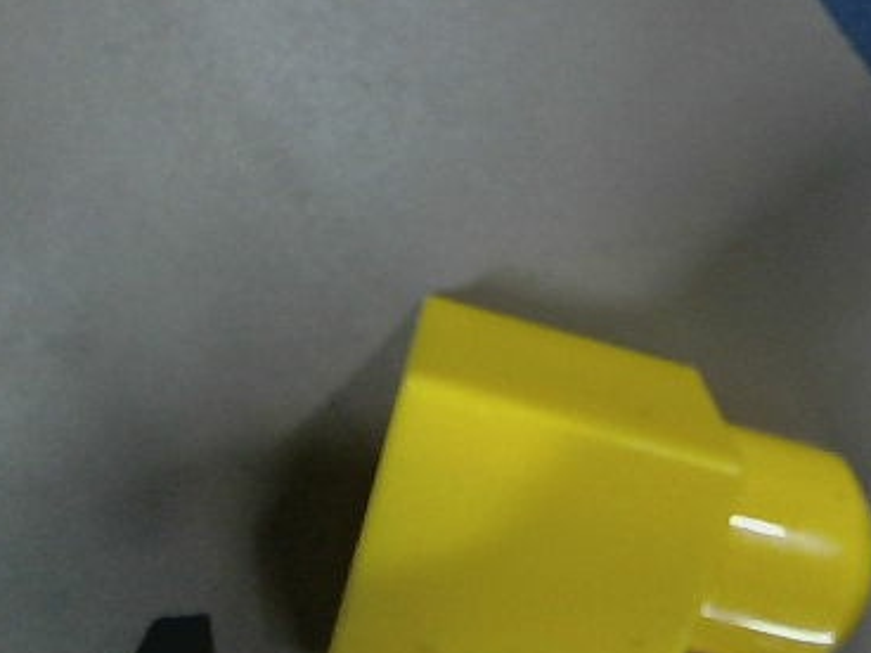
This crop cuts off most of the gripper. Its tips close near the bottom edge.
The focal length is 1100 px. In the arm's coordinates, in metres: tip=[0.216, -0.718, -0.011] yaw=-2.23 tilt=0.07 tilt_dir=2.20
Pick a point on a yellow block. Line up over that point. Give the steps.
Yellow block: pixel (557, 587)
Where the gripper would land: (555, 632)
Gap right in the image ≈ -0.001 m
Gap up in the image ≈ 0.028 m
Image right, in the arm's axes = (cos(yaw), sin(yaw)) = (cos(-2.23), sin(-2.23)) = (-0.612, -0.790)
Image up, in the arm's axes = (-sin(yaw), cos(yaw)) = (0.790, -0.612)
Move = gap right × image right + gap up × image up = -0.001 × (-0.612, -0.790) + 0.028 × (0.790, -0.612) = (0.023, -0.016) m
New position = tip + move = (0.216, -0.718) + (0.023, -0.016) = (0.239, -0.734) m
Distance to move = √(0.023² + (-0.016)²) = 0.028 m
Lined up before moving (within 0.02 m)? 0.028 ≥ 0.02, so no
